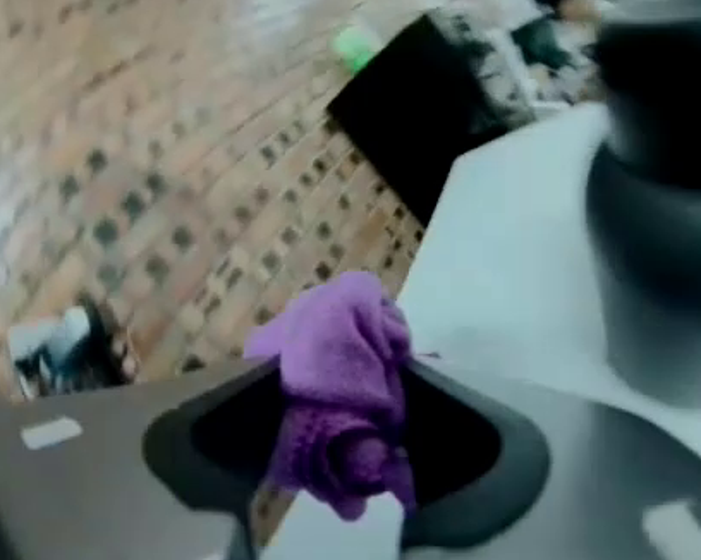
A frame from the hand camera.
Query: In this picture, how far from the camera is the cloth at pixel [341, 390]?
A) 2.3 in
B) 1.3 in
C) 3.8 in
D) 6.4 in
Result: C
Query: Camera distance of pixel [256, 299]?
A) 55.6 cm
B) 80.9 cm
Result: A
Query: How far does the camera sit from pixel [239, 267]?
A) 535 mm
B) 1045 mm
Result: A
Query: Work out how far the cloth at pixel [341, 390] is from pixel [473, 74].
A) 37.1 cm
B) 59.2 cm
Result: B
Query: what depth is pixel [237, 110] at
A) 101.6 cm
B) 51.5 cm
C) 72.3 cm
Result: B
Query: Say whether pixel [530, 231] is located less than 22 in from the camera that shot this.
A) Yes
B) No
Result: A
